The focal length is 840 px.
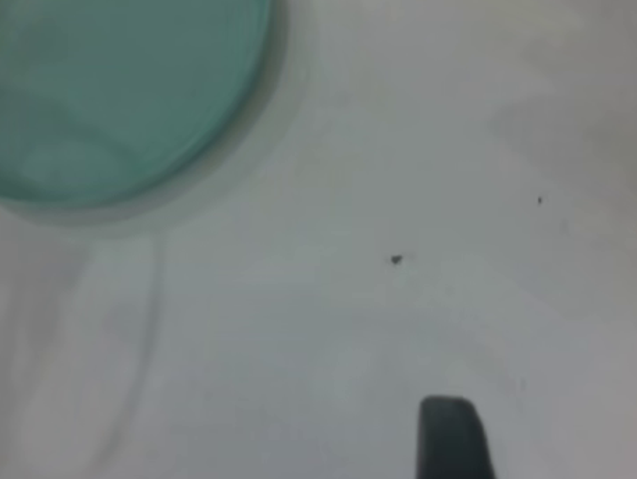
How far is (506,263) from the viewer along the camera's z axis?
13.96 inches

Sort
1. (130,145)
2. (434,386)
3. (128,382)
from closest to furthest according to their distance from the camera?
(434,386) → (128,382) → (130,145)

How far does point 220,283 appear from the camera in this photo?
1.287 feet

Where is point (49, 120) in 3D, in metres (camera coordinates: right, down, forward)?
(-0.147, -0.065, 0.461)

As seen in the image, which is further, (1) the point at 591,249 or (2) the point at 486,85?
(2) the point at 486,85

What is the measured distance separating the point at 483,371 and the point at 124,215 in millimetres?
196

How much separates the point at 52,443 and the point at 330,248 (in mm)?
155

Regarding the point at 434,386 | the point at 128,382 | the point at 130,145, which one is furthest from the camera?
the point at 130,145

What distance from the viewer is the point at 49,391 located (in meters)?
0.396

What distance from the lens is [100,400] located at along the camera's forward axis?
38.6cm

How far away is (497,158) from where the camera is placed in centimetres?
37.6

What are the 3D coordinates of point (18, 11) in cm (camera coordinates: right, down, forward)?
(-17.8, -13.5, 50.3)

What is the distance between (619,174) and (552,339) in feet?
0.250

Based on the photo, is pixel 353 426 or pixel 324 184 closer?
pixel 353 426

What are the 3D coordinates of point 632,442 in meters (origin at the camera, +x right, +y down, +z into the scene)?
(0.114, 0.074, 0.312)

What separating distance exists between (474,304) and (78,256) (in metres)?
0.200

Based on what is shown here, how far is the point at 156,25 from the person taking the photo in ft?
1.532

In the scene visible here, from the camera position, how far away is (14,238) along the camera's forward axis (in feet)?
1.447

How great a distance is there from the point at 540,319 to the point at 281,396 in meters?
0.112

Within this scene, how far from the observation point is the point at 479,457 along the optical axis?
0.341 ft

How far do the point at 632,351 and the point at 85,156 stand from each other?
28.1 centimetres

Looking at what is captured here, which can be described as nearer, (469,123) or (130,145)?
(469,123)

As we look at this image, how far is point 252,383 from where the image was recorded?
36.7cm
